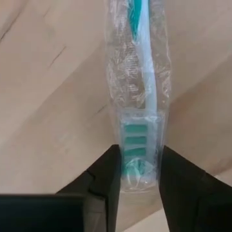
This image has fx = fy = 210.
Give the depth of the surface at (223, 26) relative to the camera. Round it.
8 centimeters
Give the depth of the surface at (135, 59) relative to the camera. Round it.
9 centimeters
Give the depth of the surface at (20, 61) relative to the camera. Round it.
11 centimeters
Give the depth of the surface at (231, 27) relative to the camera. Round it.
8 centimeters
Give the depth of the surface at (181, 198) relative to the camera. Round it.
7 centimeters
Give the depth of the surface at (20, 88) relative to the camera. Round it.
11 centimeters
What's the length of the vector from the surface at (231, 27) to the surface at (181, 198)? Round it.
7 centimeters
